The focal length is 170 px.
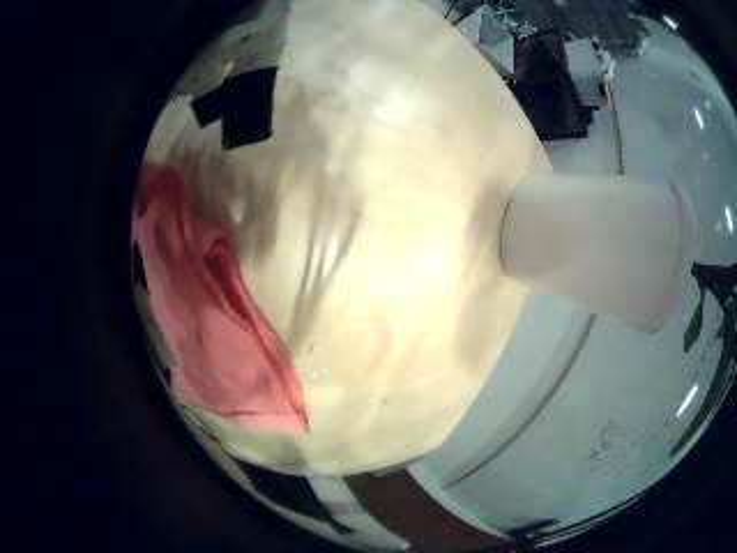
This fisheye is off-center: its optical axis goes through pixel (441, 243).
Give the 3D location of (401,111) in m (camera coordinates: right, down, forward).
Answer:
(-0.029, -0.094, 0.103)

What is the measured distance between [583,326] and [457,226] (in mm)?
711

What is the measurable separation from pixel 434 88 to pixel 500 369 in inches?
37.67

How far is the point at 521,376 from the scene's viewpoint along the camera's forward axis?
59.9 cm

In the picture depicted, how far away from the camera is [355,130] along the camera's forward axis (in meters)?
0.089

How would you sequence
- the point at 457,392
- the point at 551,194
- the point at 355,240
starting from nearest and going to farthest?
the point at 355,240
the point at 551,194
the point at 457,392

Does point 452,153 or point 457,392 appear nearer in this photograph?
point 452,153

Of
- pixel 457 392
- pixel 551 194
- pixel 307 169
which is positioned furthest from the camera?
pixel 457 392

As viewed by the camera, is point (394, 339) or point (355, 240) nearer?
point (355, 240)

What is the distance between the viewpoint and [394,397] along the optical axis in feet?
0.517

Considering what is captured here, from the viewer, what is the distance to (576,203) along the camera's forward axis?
0.461 ft

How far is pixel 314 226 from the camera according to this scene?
0.088 m

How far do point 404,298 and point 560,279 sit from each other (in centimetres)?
15.9

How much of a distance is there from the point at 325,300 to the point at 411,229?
8.0 cm

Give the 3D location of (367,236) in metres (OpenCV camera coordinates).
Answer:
(-0.050, -0.005, 0.111)

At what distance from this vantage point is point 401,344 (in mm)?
148

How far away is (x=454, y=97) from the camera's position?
0.413ft

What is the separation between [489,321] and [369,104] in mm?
285

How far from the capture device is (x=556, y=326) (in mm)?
574

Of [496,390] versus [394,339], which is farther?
[496,390]

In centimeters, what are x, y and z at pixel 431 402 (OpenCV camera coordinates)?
(-1.6, 24.6, 20.7)

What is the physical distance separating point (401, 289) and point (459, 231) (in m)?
0.074

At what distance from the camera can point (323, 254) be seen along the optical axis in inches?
3.73
